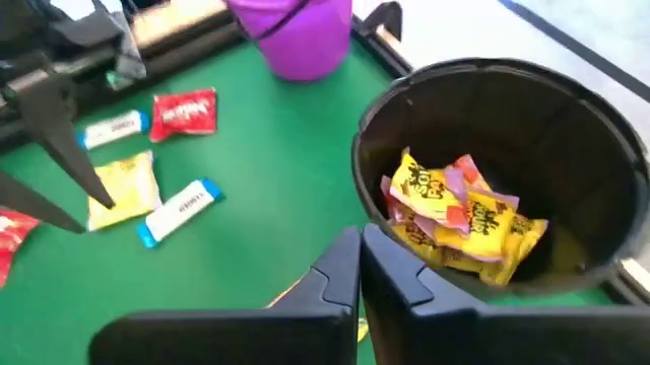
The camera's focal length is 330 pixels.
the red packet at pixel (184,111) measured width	82 millimeters
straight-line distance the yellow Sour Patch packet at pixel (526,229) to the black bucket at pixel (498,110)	106 millimeters
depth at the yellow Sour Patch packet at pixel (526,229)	283 millimeters
